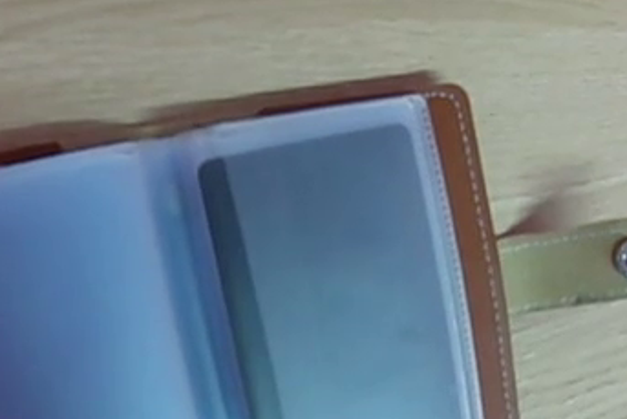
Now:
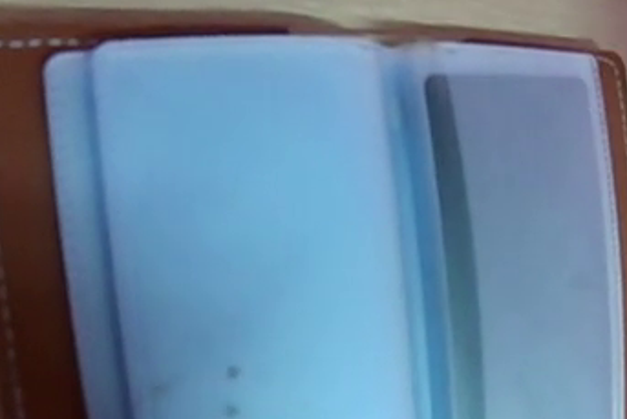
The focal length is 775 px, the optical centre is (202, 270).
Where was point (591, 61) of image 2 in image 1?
[417, 101]
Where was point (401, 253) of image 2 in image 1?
[179, 338]
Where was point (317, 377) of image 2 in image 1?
out of view
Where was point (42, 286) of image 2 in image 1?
out of view
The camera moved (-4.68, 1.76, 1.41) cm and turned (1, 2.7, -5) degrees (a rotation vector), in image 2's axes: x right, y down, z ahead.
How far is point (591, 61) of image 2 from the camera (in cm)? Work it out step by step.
In image 1: (417, 101)
Lens distortion: too large to triangulate
Depth ~ 15.9 cm
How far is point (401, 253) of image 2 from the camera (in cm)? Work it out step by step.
In image 1: (179, 338)
Lens distortion: small
With the camera's turn undone = (179, 338) rotated by (-1, -2.7, 5) degrees = (136, 348)
Parallax in x = 136 - 401 = -265 px
Pixels from centre = 136 - 202 = -66 px
Depth = (focal length * move right - pixels from centre * move ahead) / parallax = (775 * (-4.68) - (-66) * 1.41) / (-265) = (-3627 - (-93.06)) / (-265) = -3533.94 / (-265) = 13.3 cm
